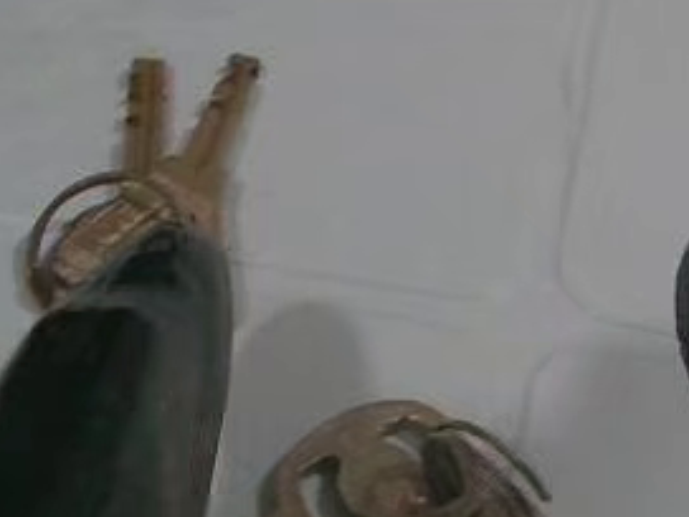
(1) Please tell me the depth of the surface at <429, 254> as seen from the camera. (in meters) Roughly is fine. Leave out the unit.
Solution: 0.15
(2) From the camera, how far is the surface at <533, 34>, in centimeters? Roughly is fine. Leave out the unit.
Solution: 18
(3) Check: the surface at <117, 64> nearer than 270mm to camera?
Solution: Yep.
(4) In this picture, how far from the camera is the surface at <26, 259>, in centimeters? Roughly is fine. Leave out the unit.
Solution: 14
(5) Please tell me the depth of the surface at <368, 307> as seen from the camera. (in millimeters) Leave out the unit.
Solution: 141
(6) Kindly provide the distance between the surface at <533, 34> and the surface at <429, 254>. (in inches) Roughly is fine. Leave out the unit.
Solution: 2
